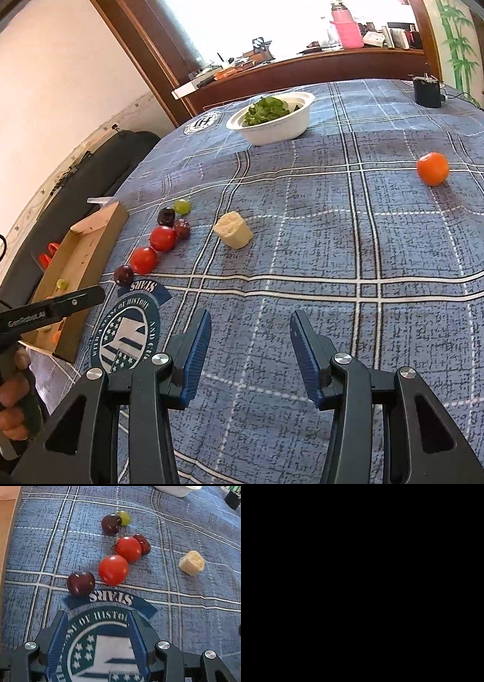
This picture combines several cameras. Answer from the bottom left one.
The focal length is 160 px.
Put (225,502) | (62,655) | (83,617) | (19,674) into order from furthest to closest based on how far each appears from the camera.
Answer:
(225,502)
(83,617)
(62,655)
(19,674)

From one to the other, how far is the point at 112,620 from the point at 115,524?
0.402 feet

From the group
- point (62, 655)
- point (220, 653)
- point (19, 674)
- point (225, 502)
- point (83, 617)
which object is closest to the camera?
point (19, 674)

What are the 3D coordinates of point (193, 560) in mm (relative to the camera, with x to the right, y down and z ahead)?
(104, -31, 211)

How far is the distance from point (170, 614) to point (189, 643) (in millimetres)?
46

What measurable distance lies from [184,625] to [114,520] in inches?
6.48

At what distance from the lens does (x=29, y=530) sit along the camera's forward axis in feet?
0.622

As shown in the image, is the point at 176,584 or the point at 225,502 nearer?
the point at 176,584

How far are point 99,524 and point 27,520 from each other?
10.8 centimetres

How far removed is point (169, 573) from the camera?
0.718 ft

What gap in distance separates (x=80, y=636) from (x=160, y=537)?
0.603 ft

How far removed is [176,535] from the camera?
254 millimetres

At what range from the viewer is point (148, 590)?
0.199 m

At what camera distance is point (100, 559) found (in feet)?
0.650

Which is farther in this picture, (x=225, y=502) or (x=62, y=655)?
(x=225, y=502)

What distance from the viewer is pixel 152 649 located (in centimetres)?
8.0

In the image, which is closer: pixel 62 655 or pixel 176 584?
pixel 62 655

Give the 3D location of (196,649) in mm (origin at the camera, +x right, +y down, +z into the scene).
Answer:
(101, 84, 182)

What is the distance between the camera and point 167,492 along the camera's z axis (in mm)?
304

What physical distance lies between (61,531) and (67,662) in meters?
0.165

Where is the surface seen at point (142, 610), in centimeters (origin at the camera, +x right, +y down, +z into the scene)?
(2.6, 3.1, 18.5)

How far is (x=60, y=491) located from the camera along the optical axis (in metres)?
0.237

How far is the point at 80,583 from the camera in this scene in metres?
0.158
